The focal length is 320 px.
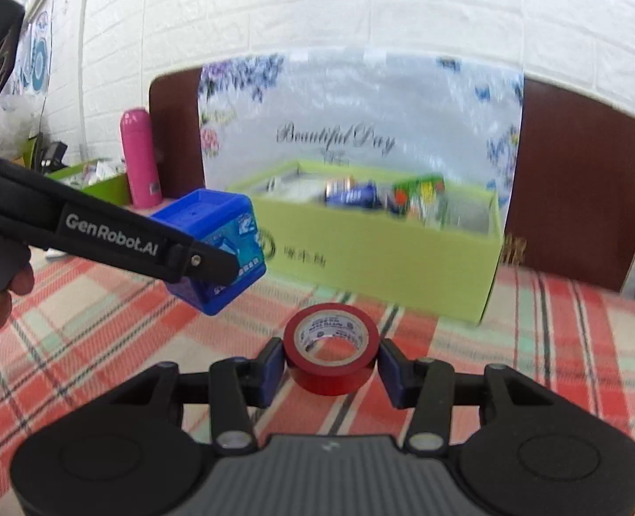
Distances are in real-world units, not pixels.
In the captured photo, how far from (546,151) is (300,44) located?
365 millimetres

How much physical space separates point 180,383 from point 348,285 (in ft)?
0.809

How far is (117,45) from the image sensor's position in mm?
550

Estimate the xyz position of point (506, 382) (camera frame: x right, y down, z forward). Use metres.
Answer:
(0.053, 0.035, 0.076)

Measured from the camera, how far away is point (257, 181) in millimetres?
384

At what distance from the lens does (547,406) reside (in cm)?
6.2

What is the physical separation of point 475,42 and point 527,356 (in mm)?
367

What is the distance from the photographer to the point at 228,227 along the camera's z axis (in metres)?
0.179

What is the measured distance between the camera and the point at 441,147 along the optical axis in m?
0.368

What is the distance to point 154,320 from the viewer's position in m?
0.288

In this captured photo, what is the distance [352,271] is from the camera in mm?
309

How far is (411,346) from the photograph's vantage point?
0.858ft

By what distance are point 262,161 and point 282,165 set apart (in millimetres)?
72

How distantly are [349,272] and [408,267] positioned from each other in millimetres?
59

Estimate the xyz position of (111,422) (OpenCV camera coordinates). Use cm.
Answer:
(-4.5, 3.5, 5.3)

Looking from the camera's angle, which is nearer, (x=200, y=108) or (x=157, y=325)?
(x=157, y=325)

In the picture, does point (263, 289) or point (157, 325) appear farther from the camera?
point (263, 289)

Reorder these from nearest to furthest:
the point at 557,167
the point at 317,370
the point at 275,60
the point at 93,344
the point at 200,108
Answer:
the point at 317,370 < the point at 93,344 < the point at 557,167 < the point at 275,60 < the point at 200,108

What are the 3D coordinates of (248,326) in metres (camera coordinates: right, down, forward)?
(-0.062, 0.061, 0.285)

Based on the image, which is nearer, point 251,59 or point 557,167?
point 557,167

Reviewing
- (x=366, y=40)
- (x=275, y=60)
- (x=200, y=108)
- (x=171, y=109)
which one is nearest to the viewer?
(x=366, y=40)

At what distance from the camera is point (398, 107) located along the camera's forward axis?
370 mm

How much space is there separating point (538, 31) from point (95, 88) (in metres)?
0.958
